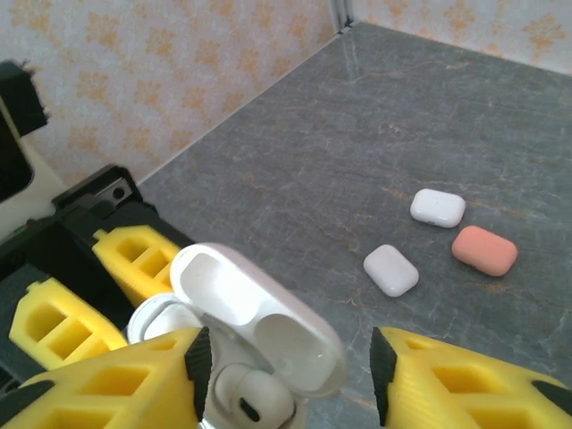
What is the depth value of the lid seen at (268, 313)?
Roughly 98 millimeters.
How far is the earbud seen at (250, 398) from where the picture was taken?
Roughly 92 millimeters.
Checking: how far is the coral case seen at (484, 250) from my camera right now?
Roughly 371 millimeters.
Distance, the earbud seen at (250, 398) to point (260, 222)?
Roughly 425 millimeters.
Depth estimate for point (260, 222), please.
Roughly 514 millimeters.
